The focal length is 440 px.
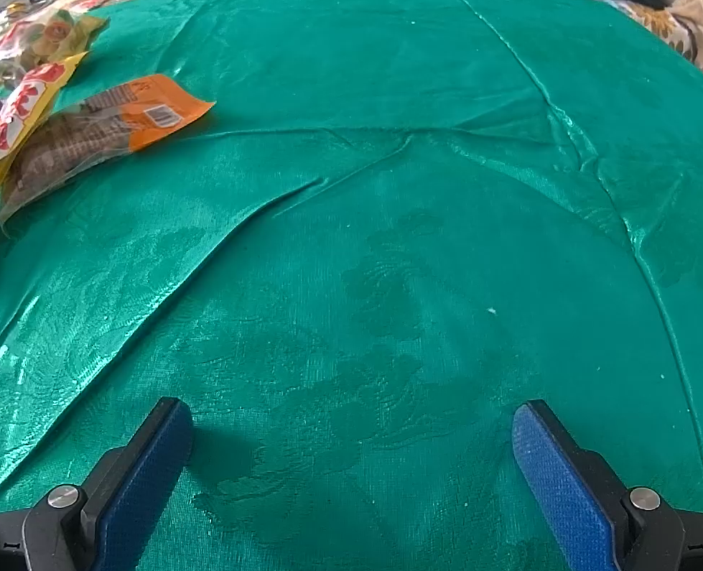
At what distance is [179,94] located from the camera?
23.3cm

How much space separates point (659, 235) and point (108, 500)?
0.217m

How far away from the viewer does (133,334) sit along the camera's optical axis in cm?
13.7

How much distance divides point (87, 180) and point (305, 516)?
0.604 ft

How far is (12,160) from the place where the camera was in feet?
0.563

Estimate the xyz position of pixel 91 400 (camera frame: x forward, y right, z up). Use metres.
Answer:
(0.122, -0.084, -0.037)

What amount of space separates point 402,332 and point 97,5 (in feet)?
3.219

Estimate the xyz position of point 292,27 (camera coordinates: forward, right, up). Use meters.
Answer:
(0.297, -0.044, 0.197)

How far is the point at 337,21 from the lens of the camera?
303 millimetres

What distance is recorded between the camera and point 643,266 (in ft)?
0.500

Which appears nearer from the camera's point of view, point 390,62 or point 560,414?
point 560,414

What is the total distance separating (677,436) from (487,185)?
0.125 m

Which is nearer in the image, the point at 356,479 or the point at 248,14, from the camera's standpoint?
the point at 356,479

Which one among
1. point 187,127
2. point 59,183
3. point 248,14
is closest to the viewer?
point 59,183

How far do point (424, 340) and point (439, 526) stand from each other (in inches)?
2.22

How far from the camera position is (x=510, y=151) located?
195 mm

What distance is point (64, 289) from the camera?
149 mm

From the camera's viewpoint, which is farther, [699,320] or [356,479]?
[699,320]

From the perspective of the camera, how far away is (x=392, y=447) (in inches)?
4.53

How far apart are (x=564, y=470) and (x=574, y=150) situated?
17.3 centimetres

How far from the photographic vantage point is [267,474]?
11.1 centimetres

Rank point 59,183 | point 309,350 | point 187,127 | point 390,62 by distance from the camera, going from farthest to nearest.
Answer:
point 390,62
point 187,127
point 59,183
point 309,350

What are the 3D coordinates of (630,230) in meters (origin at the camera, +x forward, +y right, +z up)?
(0.165, 0.121, 0.024)
